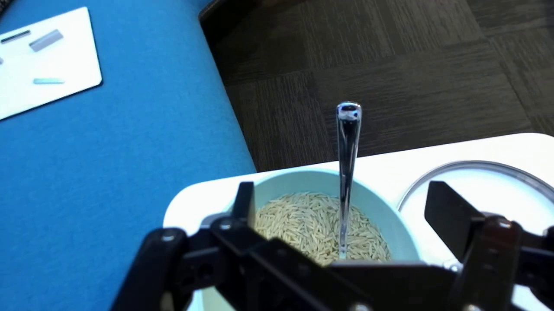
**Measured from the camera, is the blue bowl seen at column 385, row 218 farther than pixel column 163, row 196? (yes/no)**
no

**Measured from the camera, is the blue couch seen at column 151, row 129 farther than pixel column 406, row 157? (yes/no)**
yes

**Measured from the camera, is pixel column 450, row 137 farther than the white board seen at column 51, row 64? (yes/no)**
yes

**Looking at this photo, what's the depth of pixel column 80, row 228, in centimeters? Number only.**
47

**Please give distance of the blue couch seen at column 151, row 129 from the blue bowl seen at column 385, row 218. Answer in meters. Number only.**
0.44

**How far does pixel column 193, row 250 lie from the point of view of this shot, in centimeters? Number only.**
11

